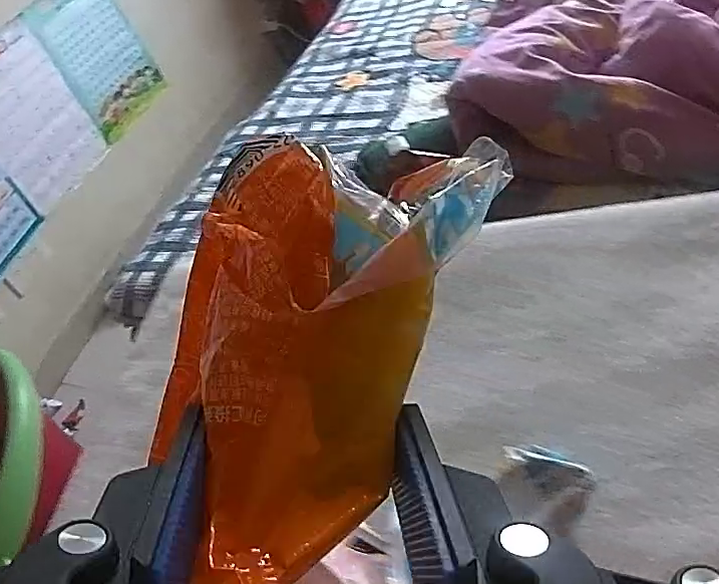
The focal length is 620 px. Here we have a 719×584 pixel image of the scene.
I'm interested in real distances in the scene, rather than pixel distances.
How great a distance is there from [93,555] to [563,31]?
3.386 ft

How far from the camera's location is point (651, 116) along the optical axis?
0.79 metres

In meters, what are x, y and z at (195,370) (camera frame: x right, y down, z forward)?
(-0.033, 0.016, 0.120)

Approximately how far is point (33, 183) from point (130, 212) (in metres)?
0.43

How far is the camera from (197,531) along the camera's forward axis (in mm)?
100

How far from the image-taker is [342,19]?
1736mm

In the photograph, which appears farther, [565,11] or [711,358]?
[565,11]

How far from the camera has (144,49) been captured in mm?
2130

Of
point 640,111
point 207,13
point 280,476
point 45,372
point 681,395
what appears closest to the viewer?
point 280,476

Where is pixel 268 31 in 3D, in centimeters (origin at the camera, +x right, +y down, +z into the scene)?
(-42.4, -125.7, 277.4)

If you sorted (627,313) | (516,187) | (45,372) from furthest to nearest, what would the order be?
(45,372) → (516,187) → (627,313)

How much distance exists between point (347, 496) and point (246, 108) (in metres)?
2.75

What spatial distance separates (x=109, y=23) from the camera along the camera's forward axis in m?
1.96

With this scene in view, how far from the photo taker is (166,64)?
87.85 inches

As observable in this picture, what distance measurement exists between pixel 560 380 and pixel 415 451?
0.735 feet

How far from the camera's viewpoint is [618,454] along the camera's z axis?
10.60 inches

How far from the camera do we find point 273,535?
0.11 meters

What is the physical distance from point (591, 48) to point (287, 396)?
965 mm

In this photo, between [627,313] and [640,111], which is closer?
[627,313]

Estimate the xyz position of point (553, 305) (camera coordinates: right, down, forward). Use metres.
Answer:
(0.111, 0.008, 0.342)

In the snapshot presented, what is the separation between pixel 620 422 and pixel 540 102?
661mm

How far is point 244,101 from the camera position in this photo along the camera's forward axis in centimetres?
266.2

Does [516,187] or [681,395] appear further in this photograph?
[516,187]
